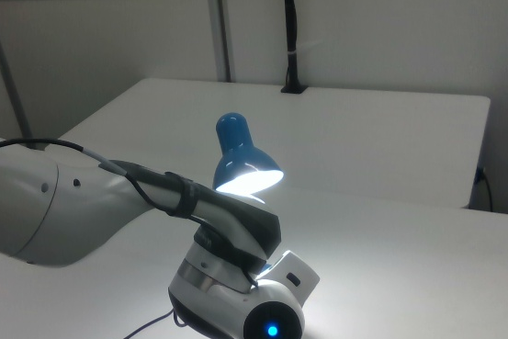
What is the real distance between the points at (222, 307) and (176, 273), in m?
0.08
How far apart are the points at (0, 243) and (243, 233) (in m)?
0.28
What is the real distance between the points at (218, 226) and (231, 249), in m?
0.03
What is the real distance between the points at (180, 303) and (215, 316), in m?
0.05
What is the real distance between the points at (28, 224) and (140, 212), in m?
0.12
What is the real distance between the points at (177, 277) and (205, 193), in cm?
12.3
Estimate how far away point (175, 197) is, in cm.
63.3
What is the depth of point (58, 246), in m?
0.56
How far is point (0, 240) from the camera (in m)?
0.54
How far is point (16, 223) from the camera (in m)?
0.53
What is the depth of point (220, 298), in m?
0.67
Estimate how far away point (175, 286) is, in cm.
70.1
